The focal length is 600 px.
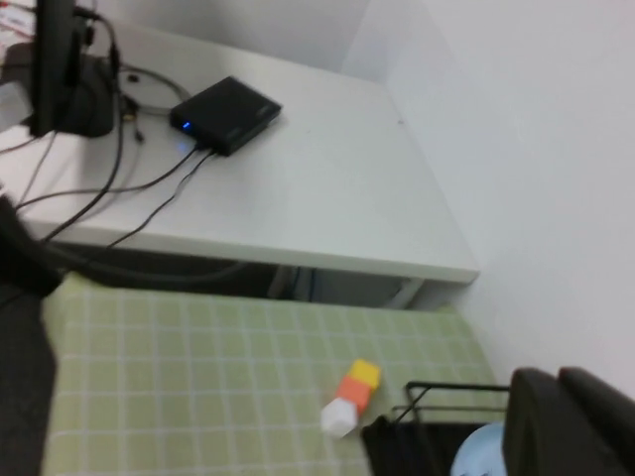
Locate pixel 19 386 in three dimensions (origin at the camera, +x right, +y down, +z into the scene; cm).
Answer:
(-72.6, 33.1, 148.7)

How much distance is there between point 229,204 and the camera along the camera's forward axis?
0.896m

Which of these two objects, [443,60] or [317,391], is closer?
[317,391]

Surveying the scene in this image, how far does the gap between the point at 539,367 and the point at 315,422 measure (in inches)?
14.13

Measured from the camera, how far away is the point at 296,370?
767 millimetres

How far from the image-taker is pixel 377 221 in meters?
0.980

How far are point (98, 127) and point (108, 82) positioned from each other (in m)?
0.067

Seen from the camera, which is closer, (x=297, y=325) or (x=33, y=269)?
(x=33, y=269)

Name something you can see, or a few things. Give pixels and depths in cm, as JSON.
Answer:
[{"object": "white desk", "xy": [249, 198], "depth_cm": 92.0}]

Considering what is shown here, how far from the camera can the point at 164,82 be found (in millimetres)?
1063

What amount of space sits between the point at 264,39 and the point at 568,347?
97.3 cm

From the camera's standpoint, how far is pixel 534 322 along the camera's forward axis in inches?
34.89

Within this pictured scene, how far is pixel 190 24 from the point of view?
134.8cm

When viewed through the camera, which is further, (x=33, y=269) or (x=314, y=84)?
(x=314, y=84)

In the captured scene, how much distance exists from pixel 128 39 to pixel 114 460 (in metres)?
0.813

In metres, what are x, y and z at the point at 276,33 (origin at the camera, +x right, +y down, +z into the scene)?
(-0.091, -0.508, 1.407)

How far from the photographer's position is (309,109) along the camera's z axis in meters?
1.166

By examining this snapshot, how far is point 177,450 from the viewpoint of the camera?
648 millimetres
